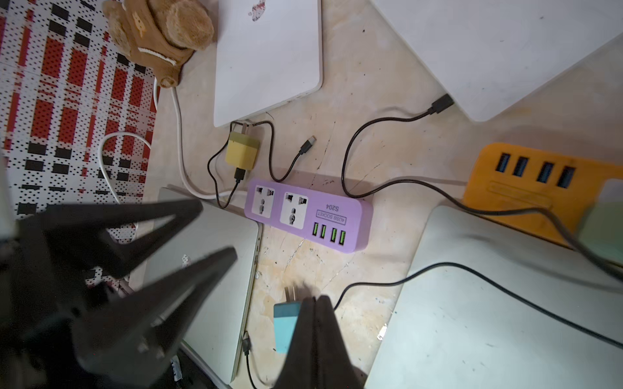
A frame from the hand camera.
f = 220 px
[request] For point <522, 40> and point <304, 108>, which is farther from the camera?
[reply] Probably point <304, 108>.
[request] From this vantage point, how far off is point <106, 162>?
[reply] Around 51.4 centimetres.
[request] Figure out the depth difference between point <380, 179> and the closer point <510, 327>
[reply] About 7.3 centimetres further away.
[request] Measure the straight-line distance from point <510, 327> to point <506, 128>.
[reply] Approximately 14.0 centimetres.
